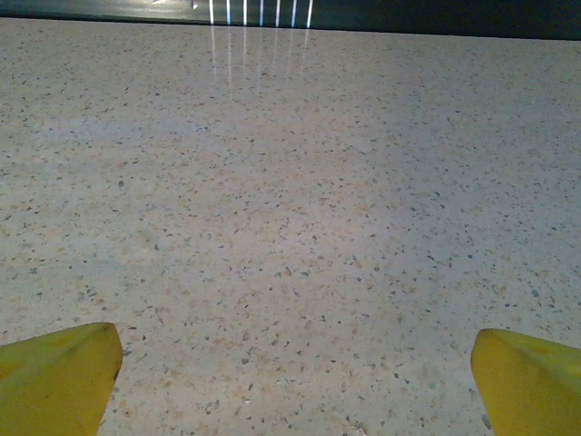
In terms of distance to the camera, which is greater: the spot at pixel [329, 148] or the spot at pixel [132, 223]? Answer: The spot at pixel [329, 148] is further.
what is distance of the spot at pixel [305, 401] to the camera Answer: About 6.0 in from the camera.
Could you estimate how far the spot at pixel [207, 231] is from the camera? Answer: I'd estimate 8.2 in.
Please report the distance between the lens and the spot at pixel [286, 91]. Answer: Depth: 12.6 in.
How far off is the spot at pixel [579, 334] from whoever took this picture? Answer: Around 7.3 in.
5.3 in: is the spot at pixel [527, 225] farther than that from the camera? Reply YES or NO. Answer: YES
